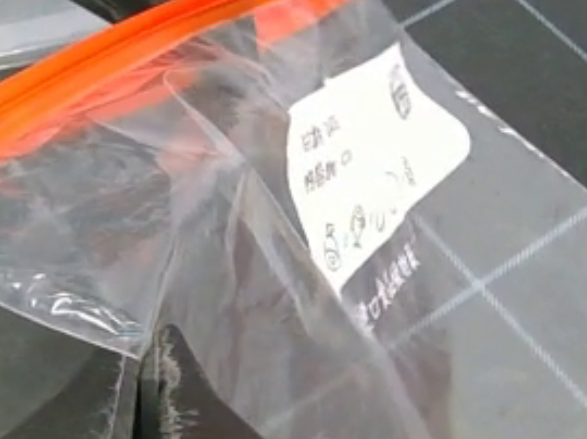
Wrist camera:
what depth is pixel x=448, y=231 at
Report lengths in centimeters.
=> Approximately 31.4 cm.
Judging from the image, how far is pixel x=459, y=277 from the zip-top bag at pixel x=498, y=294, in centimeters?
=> Approximately 1.4 cm.
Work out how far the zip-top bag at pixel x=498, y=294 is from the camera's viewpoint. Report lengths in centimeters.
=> Approximately 30.4 cm.
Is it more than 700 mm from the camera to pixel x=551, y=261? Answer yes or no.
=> No.
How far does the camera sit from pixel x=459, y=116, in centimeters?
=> Approximately 34.0 cm.
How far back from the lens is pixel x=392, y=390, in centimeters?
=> Approximately 27.9 cm.
